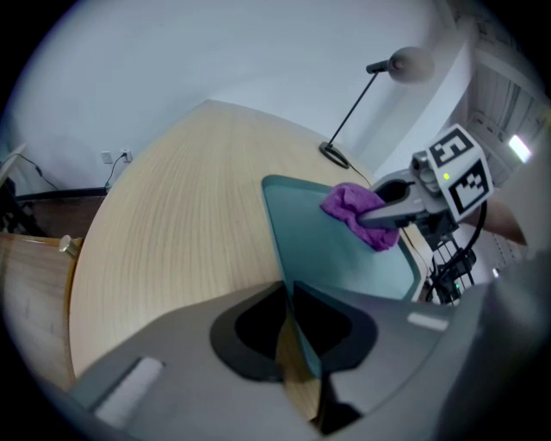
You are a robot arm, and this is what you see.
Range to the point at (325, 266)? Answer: 14.5 cm
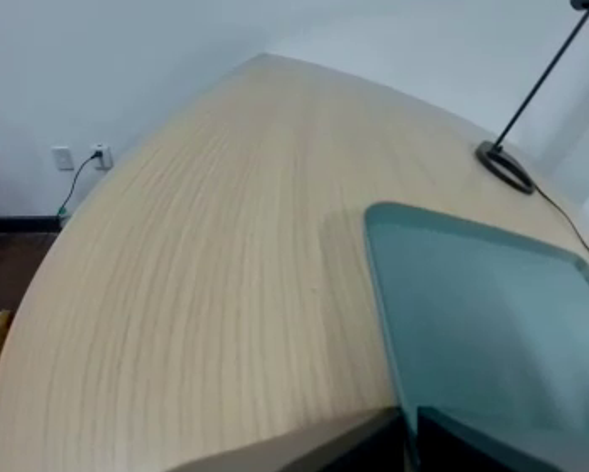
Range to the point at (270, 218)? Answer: 17.1 cm
